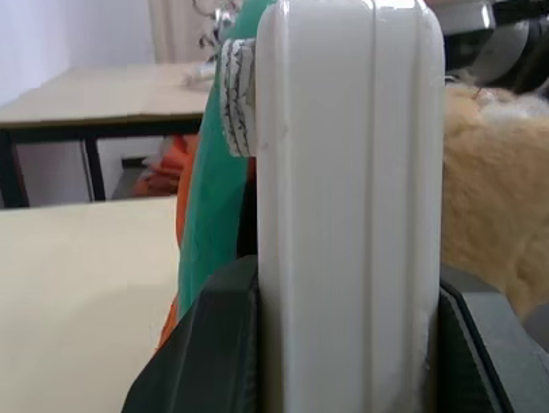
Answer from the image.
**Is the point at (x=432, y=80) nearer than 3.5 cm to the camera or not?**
no

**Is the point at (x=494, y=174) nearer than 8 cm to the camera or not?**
no

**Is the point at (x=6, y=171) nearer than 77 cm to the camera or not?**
no

